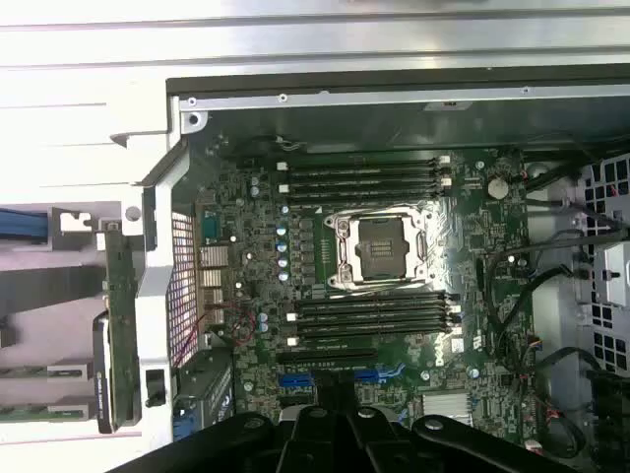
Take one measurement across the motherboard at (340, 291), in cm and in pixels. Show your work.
True size ≈ 25.8 cm
Edge pixels: (200, 288), (482, 295)
Size in the image = √((482 - 200)² + (295 - 288)²) = 282 px
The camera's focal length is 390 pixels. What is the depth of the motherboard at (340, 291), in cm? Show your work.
Depth = focal length × true size / size in the image = 390 × 25.8 / 282 = 35.7 cm
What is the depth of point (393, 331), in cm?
36.0
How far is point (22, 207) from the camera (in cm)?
36.7
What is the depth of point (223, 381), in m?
0.32
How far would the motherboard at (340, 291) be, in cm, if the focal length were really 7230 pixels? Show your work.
Depth = focal length × true size / size in the image = 7230 × 25.8 / 282 = 661.5 cm
